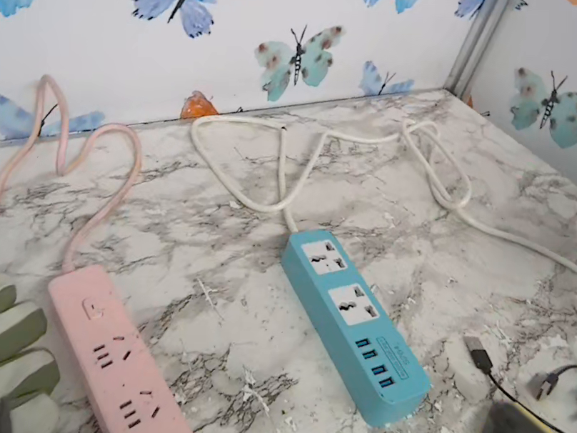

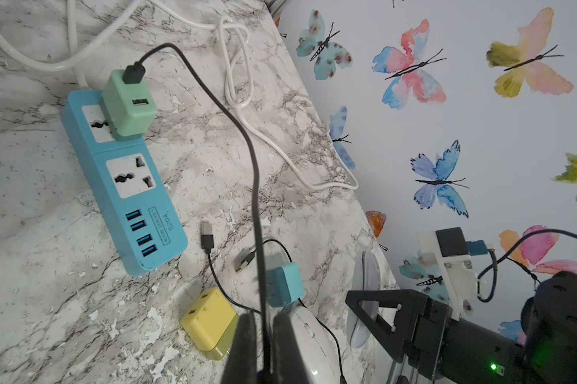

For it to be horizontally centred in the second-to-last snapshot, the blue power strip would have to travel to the left.
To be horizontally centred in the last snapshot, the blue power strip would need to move right.
